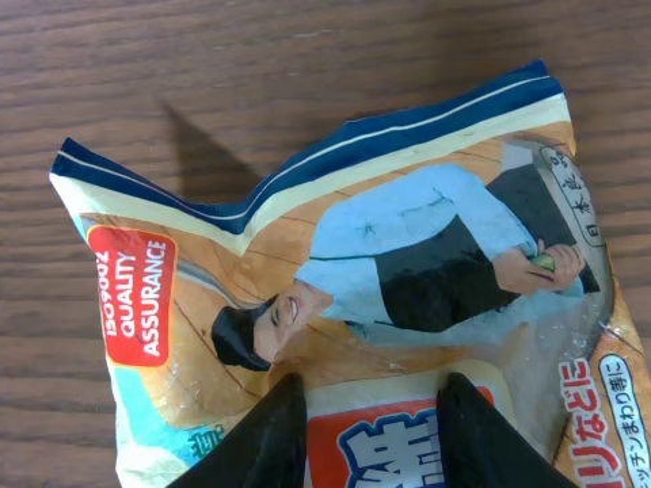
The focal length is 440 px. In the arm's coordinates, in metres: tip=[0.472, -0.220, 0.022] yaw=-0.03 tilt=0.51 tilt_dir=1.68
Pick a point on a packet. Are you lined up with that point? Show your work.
Packet: at (402, 266)
Where the gripper would land: (363, 400)
Error right in the image ~ 0.008 m
Error up in the image ~ 0.028 m
Image right, in the arm's axes = (cos(yaw), sin(yaw)) = (cos(-0.03), sin(-0.03)) = (1.000, -0.030)
Image up, in the arm's axes = (-sin(yaw), cos(yaw)) = (0.030, 1.000)
Move = error right * image right + error up * image up = 0.008 * (1.000, -0.030) + 0.028 * (0.030, 1.000) = (0.009, 0.028) m
Target = tip + move = (0.472, -0.220) + (0.009, 0.028) = (0.481, -0.192) m
Length of the move = sqrt(0.009**2 + 0.028**2) = 0.029 m
Lined up (within 0.02 m)? 0.029 >= 0.02, so no
